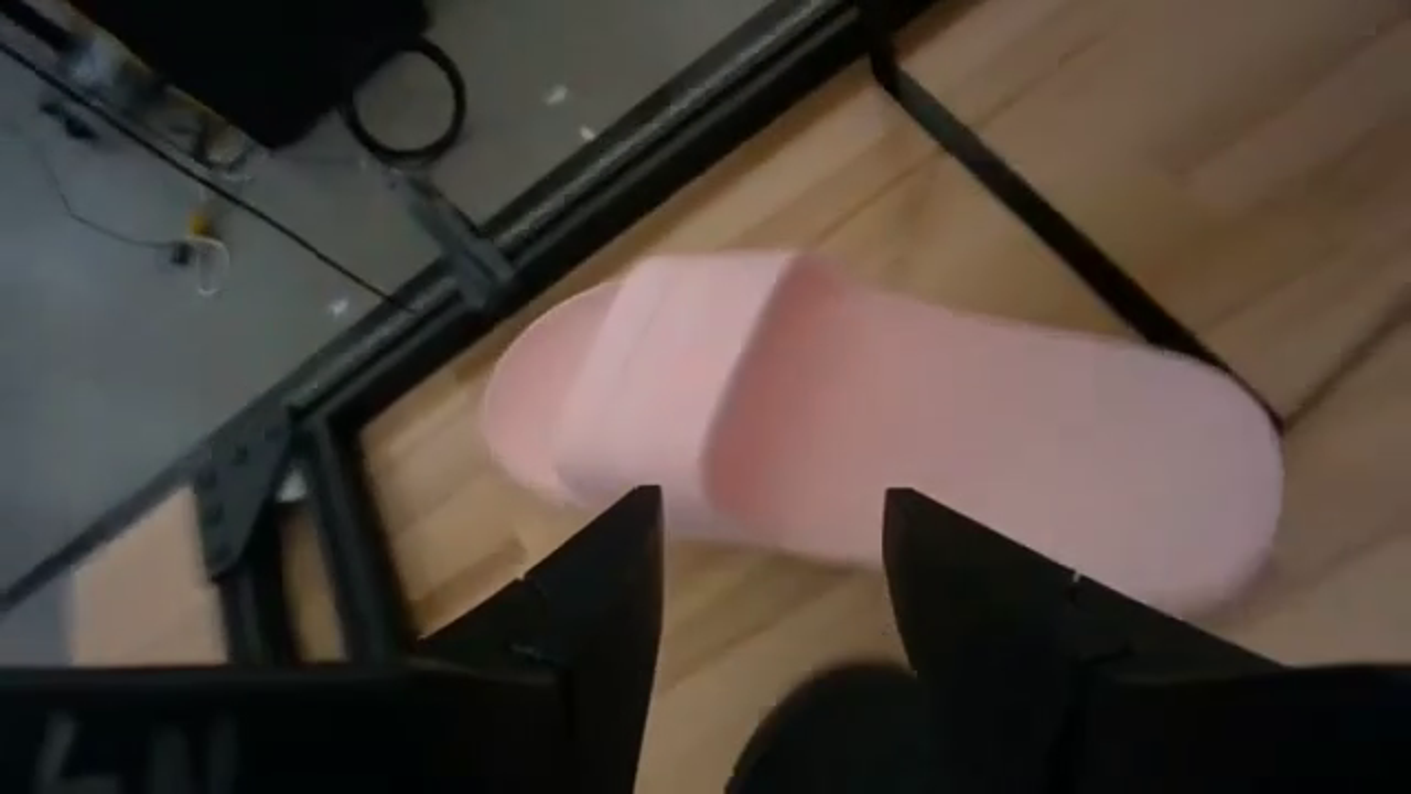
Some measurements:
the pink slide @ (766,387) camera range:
229 mm
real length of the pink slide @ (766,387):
255 mm
